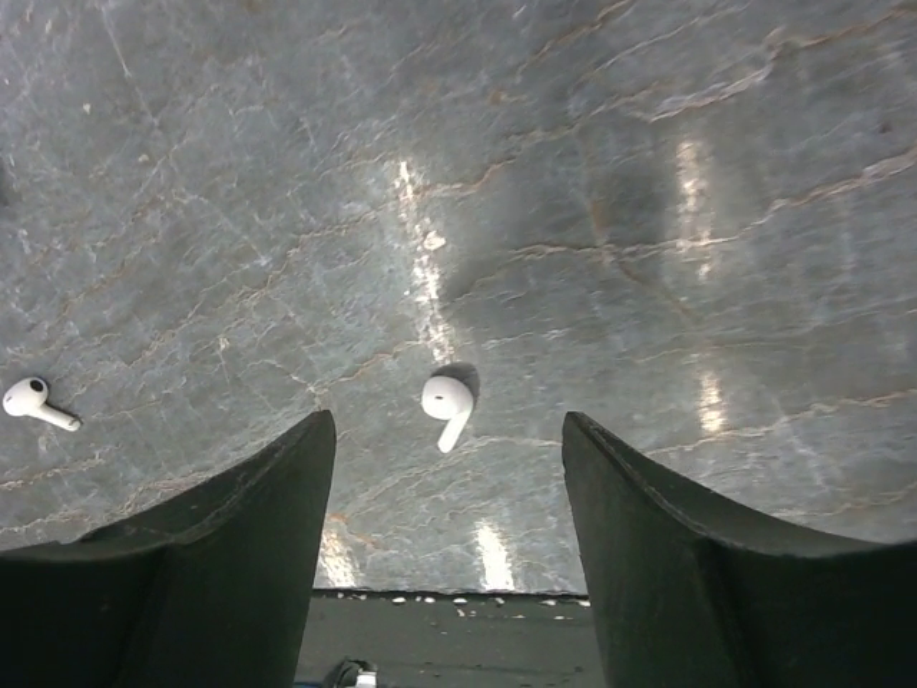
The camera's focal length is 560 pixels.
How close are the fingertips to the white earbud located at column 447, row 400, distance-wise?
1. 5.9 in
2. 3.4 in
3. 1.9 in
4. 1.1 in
3
